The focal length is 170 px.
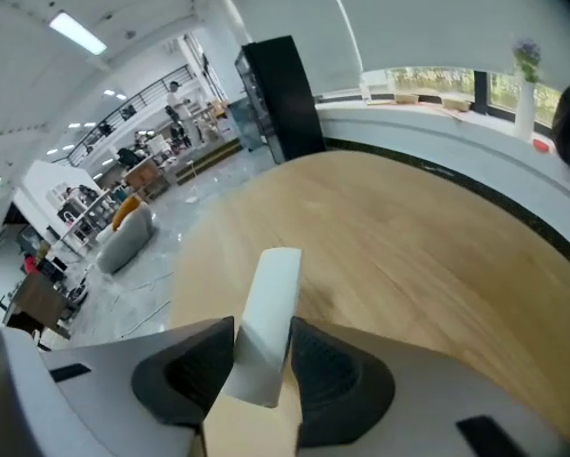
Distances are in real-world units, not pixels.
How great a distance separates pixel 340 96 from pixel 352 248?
1.88 meters

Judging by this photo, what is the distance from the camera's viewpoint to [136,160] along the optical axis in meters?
3.02

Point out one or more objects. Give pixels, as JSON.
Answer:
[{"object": "block", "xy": [269, 319]}]

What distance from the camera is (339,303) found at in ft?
0.55

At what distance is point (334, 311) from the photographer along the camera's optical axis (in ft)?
0.54

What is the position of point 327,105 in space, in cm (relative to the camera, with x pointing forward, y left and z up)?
(153.2, -44.5, 122.8)

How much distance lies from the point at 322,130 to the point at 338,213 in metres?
1.73

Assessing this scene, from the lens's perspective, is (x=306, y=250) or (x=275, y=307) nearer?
(x=275, y=307)

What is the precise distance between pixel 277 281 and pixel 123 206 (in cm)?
198.4

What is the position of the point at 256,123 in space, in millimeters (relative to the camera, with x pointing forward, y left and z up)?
(2418, 409, 1617)

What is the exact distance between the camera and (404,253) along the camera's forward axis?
18.2cm

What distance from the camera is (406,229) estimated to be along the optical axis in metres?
0.20

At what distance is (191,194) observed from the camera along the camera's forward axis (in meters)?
2.12

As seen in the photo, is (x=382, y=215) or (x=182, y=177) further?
(x=182, y=177)

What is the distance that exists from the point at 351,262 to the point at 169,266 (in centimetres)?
130.1

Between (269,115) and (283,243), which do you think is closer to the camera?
(283,243)

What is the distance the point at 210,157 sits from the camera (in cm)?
297.6

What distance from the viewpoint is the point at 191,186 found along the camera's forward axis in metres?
2.42
